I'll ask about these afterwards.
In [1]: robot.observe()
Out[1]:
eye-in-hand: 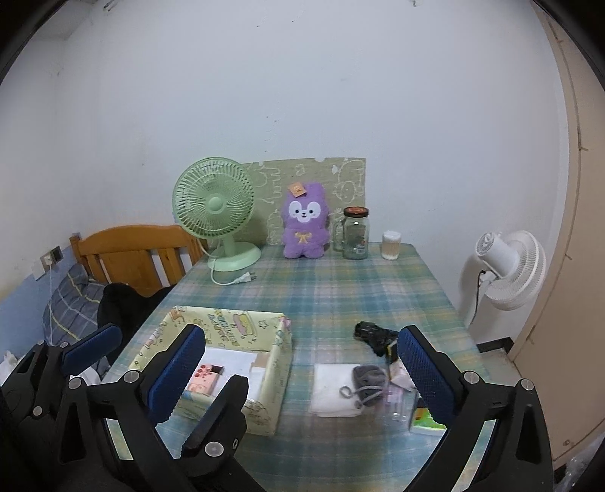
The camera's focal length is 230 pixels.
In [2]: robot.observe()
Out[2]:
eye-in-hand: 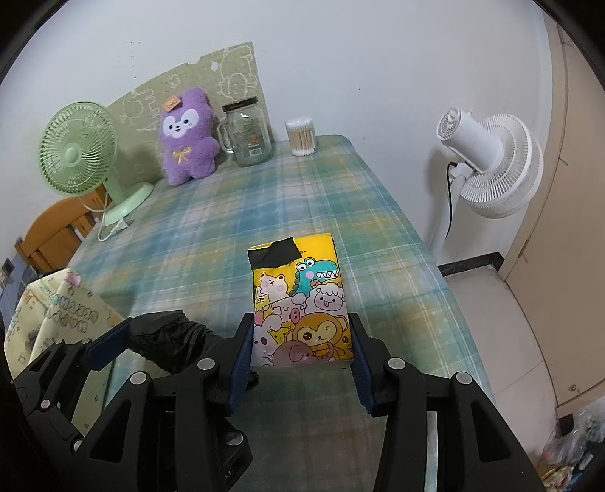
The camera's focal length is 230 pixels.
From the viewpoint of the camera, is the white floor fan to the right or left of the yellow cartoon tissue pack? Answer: right
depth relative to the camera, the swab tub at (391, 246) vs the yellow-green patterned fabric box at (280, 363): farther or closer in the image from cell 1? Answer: farther
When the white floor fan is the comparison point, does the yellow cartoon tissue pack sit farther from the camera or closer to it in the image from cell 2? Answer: closer
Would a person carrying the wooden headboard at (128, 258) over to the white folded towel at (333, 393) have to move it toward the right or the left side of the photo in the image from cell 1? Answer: right
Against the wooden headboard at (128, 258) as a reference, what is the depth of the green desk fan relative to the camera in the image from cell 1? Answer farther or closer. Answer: closer
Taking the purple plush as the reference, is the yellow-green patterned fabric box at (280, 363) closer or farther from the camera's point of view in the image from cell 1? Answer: closer
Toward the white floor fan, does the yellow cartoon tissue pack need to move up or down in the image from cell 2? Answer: up
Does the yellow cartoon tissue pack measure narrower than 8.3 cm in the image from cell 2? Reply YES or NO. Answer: YES
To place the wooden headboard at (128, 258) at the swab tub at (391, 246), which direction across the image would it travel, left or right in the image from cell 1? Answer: right
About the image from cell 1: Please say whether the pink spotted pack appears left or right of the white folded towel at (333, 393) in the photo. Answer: left
